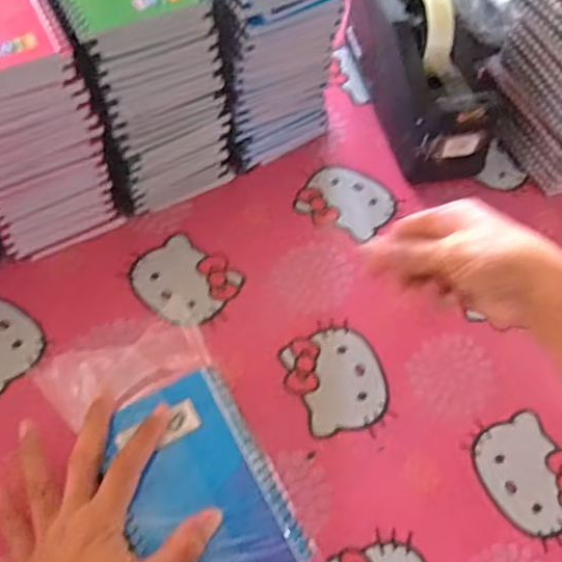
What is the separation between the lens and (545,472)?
0.464 meters

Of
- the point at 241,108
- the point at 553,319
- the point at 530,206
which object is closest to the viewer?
the point at 553,319

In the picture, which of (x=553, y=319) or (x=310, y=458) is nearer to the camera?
(x=553, y=319)

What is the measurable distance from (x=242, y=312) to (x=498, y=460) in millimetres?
216

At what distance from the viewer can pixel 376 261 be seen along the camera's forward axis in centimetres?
39.4

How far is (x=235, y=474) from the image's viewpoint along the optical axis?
1.274 ft

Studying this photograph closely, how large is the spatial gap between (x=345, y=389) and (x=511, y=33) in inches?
13.88

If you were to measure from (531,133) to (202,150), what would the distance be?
0.986 ft

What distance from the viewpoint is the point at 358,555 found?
0.425 m

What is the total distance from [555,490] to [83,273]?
38.8 cm

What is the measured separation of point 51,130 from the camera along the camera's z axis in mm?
414

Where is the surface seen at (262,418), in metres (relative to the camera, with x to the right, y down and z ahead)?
(-0.014, 0.099, 0.457)

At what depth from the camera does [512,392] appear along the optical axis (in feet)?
1.594

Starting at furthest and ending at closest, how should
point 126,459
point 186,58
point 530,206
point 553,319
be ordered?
point 530,206
point 186,58
point 126,459
point 553,319

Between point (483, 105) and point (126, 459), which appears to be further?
point (483, 105)

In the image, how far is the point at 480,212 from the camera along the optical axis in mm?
375

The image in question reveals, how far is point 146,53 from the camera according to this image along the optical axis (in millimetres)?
409

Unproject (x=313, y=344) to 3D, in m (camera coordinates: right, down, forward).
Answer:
(0.025, 0.049, 0.490)

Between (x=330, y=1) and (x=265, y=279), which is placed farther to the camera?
(x=265, y=279)

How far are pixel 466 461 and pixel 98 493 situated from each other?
0.258m

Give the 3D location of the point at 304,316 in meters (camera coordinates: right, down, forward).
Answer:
(0.019, 0.028, 0.502)

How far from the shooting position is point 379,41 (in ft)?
1.851

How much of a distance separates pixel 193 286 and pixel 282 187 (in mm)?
128
